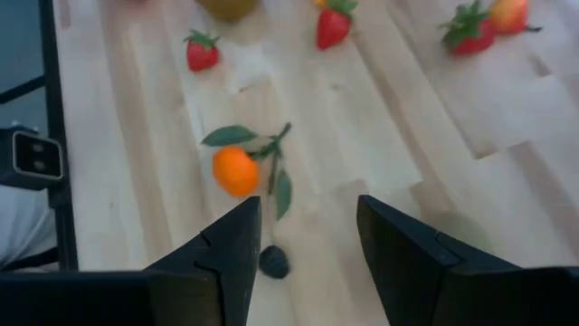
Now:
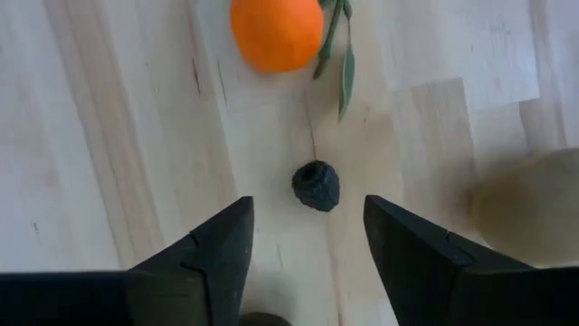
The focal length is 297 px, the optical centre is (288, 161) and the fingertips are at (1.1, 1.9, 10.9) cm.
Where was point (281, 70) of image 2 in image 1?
[241, 194]
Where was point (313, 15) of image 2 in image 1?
[248, 166]
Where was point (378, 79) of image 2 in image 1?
[307, 188]
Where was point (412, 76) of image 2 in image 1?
[329, 183]
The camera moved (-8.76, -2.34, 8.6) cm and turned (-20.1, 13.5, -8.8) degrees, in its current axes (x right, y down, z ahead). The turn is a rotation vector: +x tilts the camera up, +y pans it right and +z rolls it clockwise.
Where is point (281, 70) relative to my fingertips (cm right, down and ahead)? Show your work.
Same point in image 1: (241, 194)
Lens distortion: small
Corrected for the turn = (241, 194) rotated by (20.1, -13.5, 8.8) degrees = (165, 72)
Disparity in x = 165 - 281 = -116 px
Pixels from centre = 165 - 288 = -123 px
Depth = (focal length * move right - pixels from centre * move ahead) / disparity = (297 * (-8.76) - (-123) * 8.6) / (-116) = (-2601.72 - (-1057.8)) / (-116) = -1543.92 / (-116) = 13.3 cm
Right of the camera = (x - centre x) * depth / focal length = (281 - 288) * 13.3 / 297 = -0.3 cm
Down from the camera = (y - centre y) * depth / focal length = (70 - 161) * 13.3 / 297 = -4.1 cm
Offset = (right, down, depth) - fingertips = (-0.3, -4.1, 13.3) - (1.1, 1.9, 10.9) = (-1.4, -6.0, 2.4) cm
Would the fingertips close on that exact spot? no
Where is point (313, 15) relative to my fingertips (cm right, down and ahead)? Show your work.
Same point in image 1: (248, 166)
Lens distortion: small
Corrected for the turn = (248, 166) rotated by (20.1, -13.5, 8.8) degrees = (176, 41)
Disparity in x = 176 - 313 = -137 px
Pixels from centre = 176 - 288 = -112 px
Depth = (focal length * move right - pixels from centre * move ahead) / disparity = (297 * (-8.76) - (-112) * 8.6) / (-137) = (-2601.72 - (-963.2)) / (-137) = -1638.52 / (-137) = 12.0 cm
Right of the camera = (x - centre x) * depth / focal length = (313 - 288) * 12.0 / 297 = 1.0 cm
Down from the camera = (y - centre y) * depth / focal length = (15 - 161) * 12.0 / 297 = -5.9 cm
Offset = (right, down, depth) - fingertips = (1.0, -5.9, 12.0) - (1.1, 1.9, 10.9) = (-0.1, -7.8, 1.1) cm
Would the fingertips close on that exact spot? no
